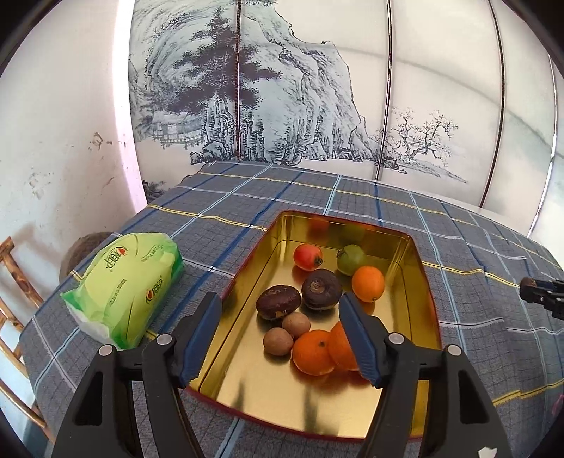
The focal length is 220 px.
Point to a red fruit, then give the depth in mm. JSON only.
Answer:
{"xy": [307, 257], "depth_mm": 240}

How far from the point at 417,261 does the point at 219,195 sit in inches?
15.03

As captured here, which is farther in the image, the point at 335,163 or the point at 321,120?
the point at 335,163

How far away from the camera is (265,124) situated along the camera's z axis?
64.1cm

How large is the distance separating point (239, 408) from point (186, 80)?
33.79 inches

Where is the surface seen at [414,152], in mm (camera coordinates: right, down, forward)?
(460, -298, 600)

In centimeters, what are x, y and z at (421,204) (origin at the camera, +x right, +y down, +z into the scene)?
(34.7, -8.5, 45.1)

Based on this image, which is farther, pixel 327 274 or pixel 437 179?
pixel 437 179

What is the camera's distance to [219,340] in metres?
0.164

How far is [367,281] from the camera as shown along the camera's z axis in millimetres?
203

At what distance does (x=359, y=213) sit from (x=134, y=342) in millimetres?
395

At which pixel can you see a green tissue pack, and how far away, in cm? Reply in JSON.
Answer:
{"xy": [123, 285], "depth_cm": 15.0}

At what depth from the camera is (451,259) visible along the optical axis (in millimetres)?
276

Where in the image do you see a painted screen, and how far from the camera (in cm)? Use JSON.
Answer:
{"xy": [282, 106], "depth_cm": 59.9}

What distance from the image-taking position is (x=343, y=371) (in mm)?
153

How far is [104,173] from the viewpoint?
665 mm

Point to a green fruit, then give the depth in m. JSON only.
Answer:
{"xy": [351, 259], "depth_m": 0.233}

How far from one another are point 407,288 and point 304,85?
2.083 ft

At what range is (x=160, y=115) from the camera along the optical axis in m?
0.635

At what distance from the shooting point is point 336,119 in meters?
0.603

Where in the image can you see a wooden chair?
(23, 283)

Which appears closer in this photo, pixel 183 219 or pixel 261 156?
pixel 183 219
